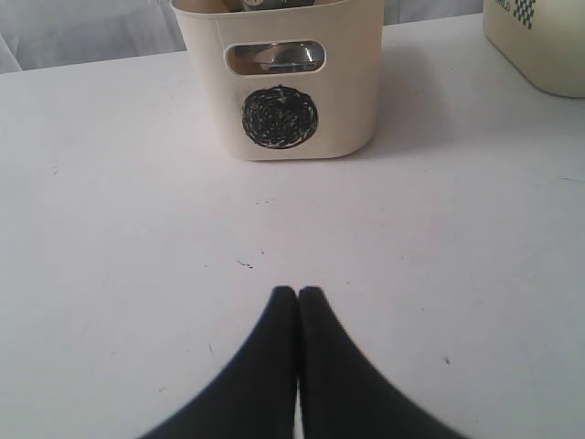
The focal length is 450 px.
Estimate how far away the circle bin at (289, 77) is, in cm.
38.9
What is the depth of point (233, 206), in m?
0.388
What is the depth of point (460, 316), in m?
0.277
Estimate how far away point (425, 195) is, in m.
0.370
